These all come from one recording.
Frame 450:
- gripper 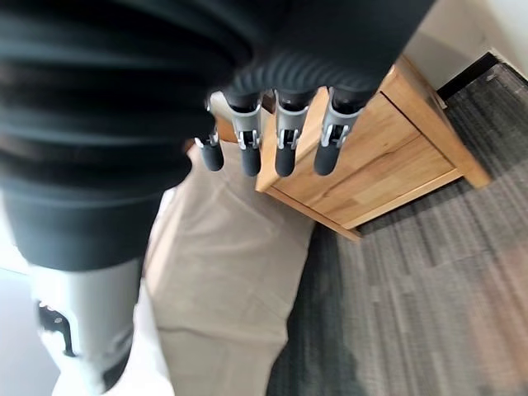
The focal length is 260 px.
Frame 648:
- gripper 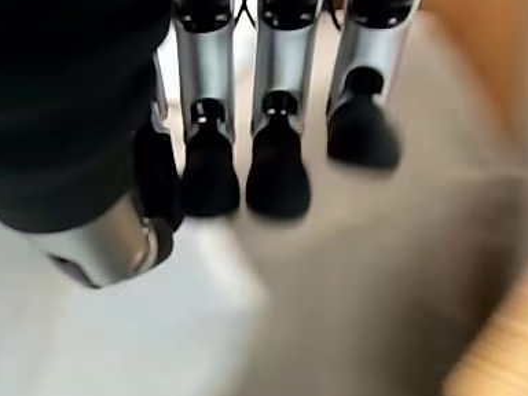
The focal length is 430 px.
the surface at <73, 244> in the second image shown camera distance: 8.1 cm
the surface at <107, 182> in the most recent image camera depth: 7.4 cm
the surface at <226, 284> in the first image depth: 62.4 cm
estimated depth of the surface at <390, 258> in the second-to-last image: 70.3 cm
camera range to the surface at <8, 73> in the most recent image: 5.2 cm
